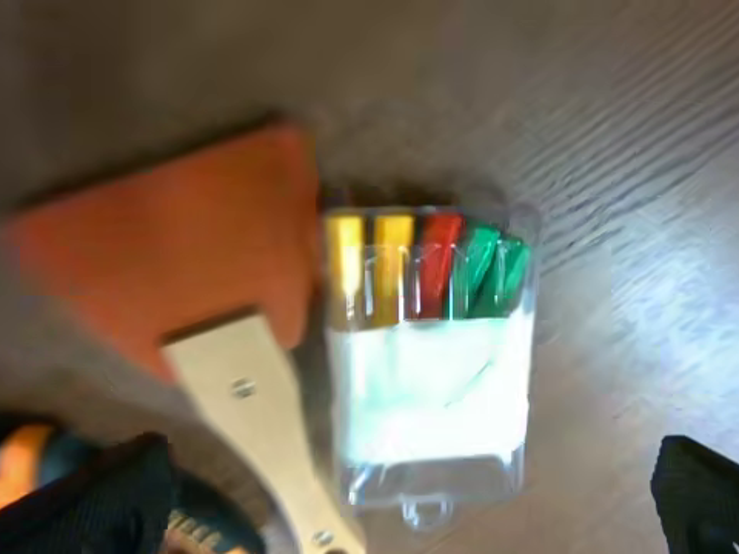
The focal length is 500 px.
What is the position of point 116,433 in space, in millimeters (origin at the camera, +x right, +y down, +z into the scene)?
(-96, 60, 199)

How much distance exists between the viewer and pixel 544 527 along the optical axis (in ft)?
0.745

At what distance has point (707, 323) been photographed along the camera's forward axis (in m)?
0.192

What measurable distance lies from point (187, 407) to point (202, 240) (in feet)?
0.221

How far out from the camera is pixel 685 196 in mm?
173

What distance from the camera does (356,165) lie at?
16.6cm

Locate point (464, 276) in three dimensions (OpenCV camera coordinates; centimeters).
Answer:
(3.2, 0.0, 16.4)

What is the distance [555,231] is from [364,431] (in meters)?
0.098

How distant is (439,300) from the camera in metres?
0.165

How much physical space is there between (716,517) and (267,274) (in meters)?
0.143

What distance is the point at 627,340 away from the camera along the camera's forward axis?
19.3 cm

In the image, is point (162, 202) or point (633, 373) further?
point (633, 373)

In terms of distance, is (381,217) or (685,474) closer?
(685,474)

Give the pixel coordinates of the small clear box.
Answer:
(430, 362)

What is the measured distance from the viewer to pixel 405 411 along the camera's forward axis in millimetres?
170

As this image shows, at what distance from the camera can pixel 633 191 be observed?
0.172 metres

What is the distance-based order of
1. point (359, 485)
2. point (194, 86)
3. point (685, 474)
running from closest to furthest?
point (685, 474) → point (194, 86) → point (359, 485)

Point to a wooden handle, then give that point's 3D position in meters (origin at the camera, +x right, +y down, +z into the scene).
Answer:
(253, 417), at (-0.044, 0.055, 0.197)

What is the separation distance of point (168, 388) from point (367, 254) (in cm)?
9.3
